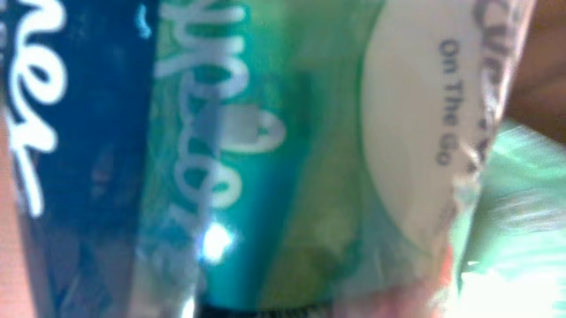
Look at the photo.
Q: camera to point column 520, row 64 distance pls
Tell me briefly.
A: 13.7 cm or so.
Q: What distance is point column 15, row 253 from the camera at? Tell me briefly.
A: Maybe 14.0 cm.
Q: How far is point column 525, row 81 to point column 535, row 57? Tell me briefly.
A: approx 1.2 cm
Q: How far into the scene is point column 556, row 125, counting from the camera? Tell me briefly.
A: Somewhere near 14.2 cm.
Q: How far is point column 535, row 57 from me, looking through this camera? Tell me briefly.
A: The camera is 13.7 cm from point column 535, row 57.
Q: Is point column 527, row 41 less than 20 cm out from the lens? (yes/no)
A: Yes.
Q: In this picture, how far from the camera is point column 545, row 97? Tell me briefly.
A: I'd estimate 14.0 cm.
